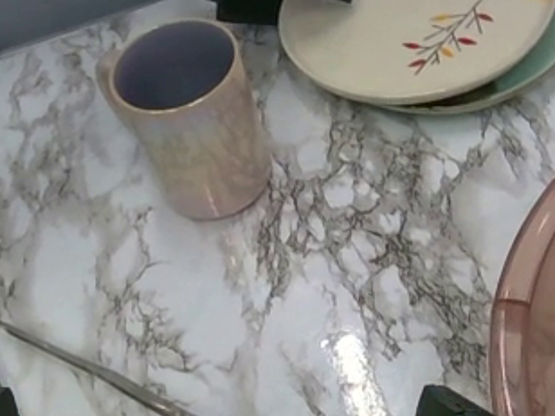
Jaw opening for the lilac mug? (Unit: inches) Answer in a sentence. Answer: The lilac mug measures 3.1 inches across.
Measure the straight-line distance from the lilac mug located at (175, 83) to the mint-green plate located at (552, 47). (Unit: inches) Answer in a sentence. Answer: As the crow flies, the lilac mug located at (175, 83) to the mint-green plate located at (552, 47) is 10.8 inches.
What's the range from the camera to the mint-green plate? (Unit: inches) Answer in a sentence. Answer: Relative to the camera, the mint-green plate sits at a depth of 20.2 inches.
